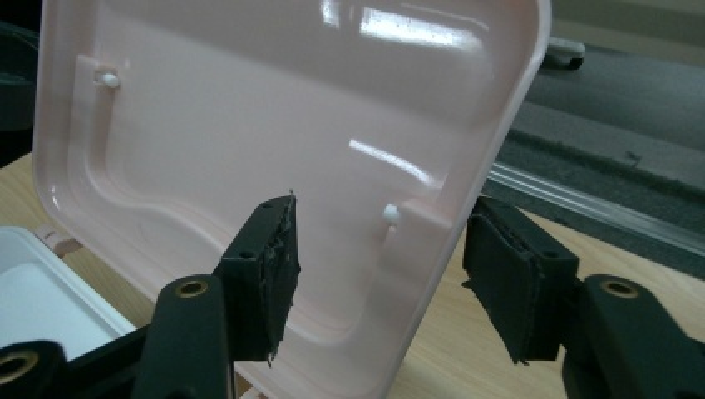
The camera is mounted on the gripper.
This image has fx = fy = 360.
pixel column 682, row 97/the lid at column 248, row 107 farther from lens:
Pixel column 682, row 97
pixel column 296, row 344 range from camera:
15.7 centimeters
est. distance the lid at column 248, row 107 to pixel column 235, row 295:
11.7 centimeters
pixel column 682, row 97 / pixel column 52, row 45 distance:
191.0 centimeters
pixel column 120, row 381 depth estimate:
6.1 centimeters
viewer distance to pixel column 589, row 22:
106.6 centimeters
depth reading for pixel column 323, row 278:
15.9 centimeters
